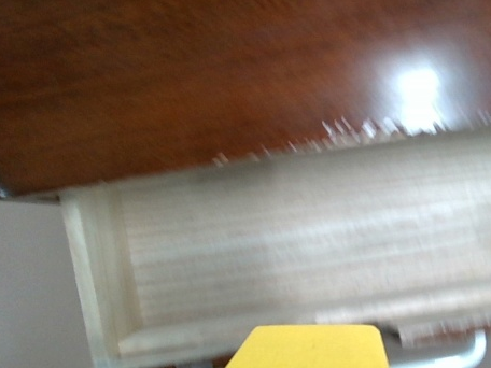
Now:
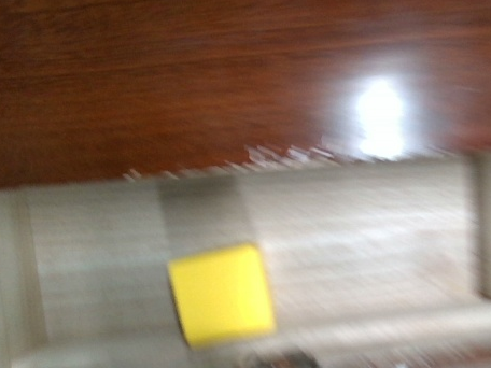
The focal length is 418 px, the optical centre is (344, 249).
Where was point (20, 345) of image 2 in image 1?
[123, 327]
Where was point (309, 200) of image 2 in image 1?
[373, 180]
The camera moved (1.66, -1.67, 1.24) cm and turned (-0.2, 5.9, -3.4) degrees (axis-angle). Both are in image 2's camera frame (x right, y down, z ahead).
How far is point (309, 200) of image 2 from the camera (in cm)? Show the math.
Same point in image 1: (373, 180)
Lens distortion: small
Corrected for the turn = (373, 180) rotated by (0.2, -5.9, 3.4) degrees = (334, 179)
Parallax in x = 334 − 309 = 25 px
Pixels from centre = 334 − 344 = -10 px
Depth = (focal length × move right − pixels from centre × move ahead) ÷ parallax = (418 × 1.66 − (-10) × 1.24) ÷ 25 = (693.88 − (-12.4)) ÷ 25 = 706.28 ÷ 25 = 28.3 cm
